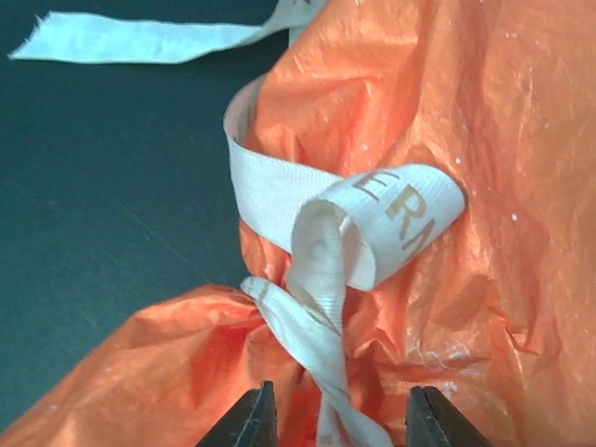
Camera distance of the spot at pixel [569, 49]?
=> 4.3 in.
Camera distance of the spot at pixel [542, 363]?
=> 3.9 in.
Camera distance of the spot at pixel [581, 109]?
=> 4.2 in.
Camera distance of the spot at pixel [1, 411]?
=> 6.9 in.
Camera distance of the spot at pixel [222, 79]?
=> 8.6 in.
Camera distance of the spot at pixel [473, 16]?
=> 4.5 in.
